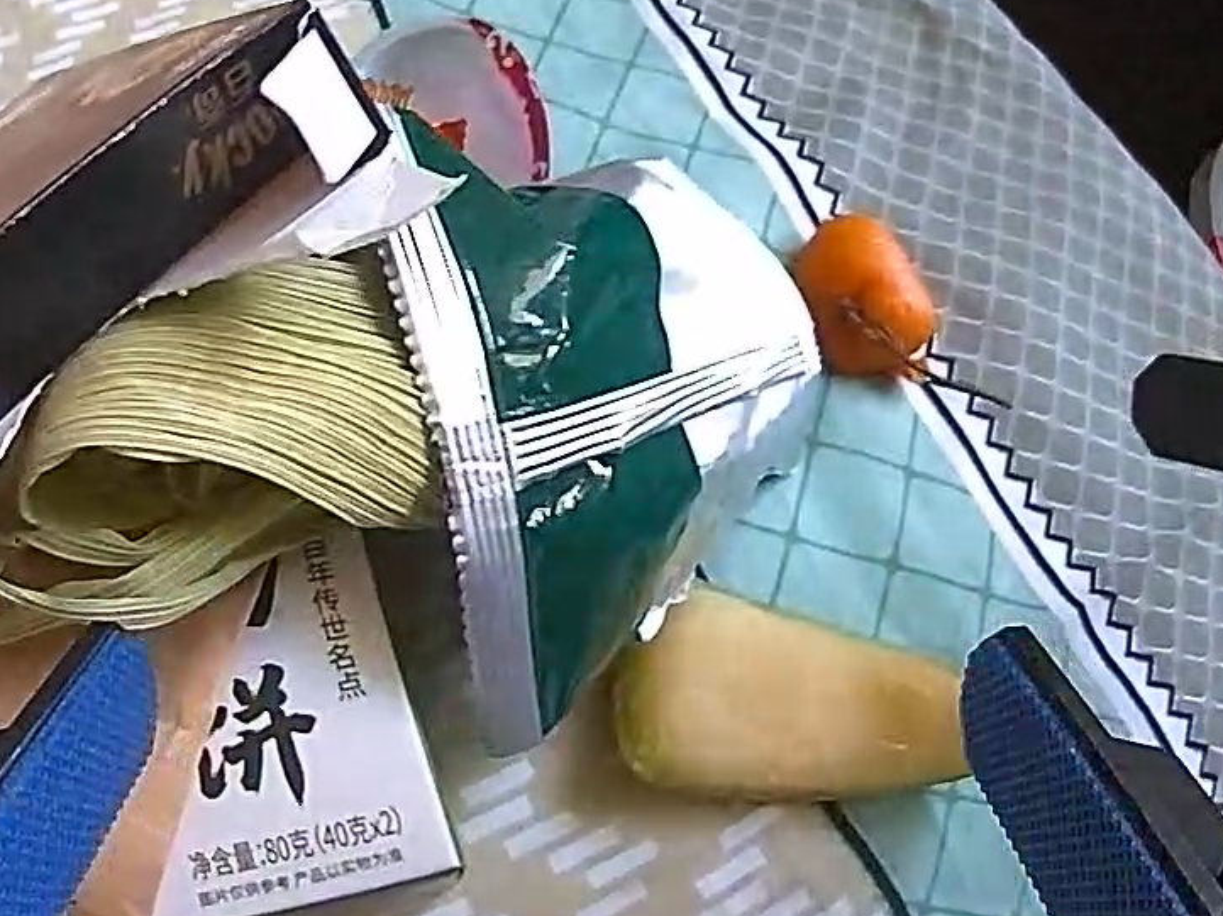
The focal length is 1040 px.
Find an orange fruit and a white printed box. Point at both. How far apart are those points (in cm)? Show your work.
Orange fruit: at (861, 266), depth: about 25.9 cm
White printed box: at (295, 744), depth: about 14.6 cm
Offset across the image: about 14.4 cm
Depth offset = 25.9 - 14.6 = 11.3 cm
Distance = sqrt(offset across the image^2 + depth offset^2) = sqrt(14.4^2 + 11.3^2) = 18.3 cm
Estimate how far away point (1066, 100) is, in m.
0.33
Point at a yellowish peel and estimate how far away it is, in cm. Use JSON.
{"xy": [785, 715], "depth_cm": 20.7}
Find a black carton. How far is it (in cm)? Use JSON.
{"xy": [21, 290], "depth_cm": 11.5}
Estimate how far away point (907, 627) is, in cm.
23.1
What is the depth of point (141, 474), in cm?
13.5
